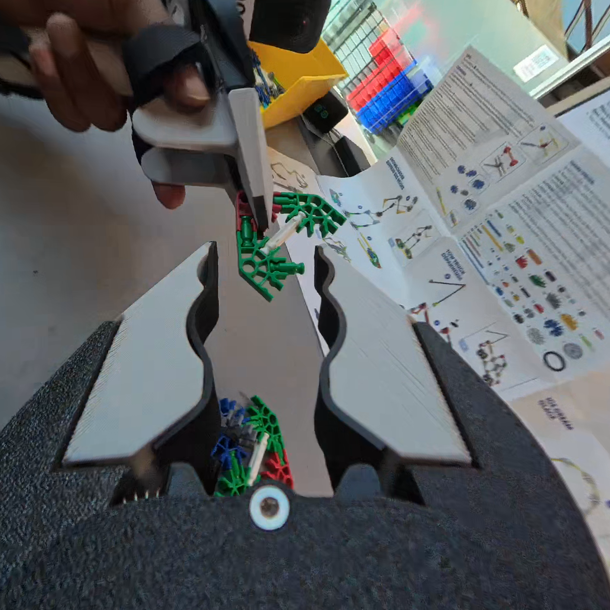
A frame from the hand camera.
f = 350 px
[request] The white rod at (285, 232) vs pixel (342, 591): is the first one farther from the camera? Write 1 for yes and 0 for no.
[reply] 1
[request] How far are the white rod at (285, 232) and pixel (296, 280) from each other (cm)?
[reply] 17.4 cm.
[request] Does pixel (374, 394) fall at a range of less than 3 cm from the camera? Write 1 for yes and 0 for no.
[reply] 0
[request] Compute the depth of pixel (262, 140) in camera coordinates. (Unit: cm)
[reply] 16.4 cm.
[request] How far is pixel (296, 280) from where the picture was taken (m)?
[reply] 0.348 m.
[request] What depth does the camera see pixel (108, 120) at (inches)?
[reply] 6.9 in.
